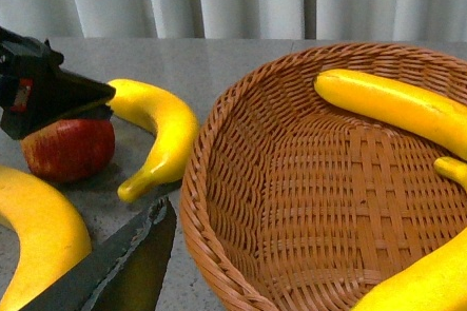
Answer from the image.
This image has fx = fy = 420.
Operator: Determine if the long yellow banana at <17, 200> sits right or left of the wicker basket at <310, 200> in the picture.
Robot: Left.
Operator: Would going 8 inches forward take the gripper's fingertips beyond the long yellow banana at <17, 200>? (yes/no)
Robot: Yes.
